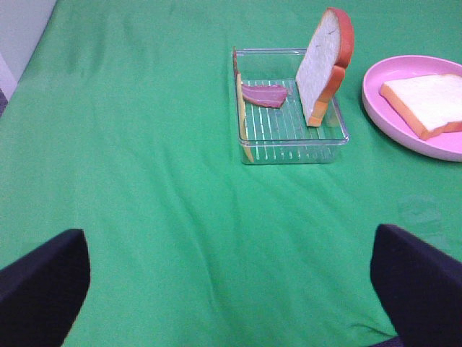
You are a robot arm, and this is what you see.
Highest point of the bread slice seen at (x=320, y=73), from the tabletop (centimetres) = 13.6
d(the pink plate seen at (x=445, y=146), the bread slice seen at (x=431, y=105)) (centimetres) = 6.0
